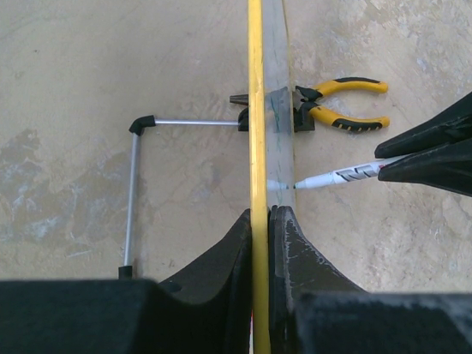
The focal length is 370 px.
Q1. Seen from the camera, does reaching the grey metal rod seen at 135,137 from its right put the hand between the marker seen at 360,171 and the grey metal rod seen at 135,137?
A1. yes

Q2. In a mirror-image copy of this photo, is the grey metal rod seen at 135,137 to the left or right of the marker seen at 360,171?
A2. right

